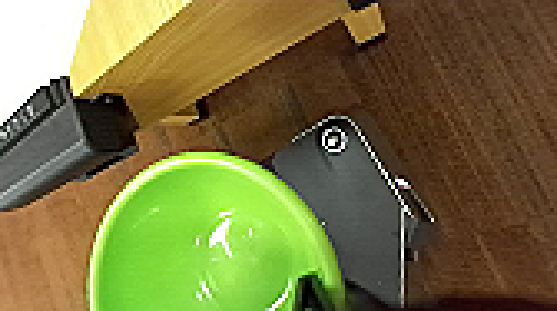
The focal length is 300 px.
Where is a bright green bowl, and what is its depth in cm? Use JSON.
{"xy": [207, 239], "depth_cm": 17.8}
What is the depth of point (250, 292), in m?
0.17
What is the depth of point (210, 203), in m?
0.17
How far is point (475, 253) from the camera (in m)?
0.82
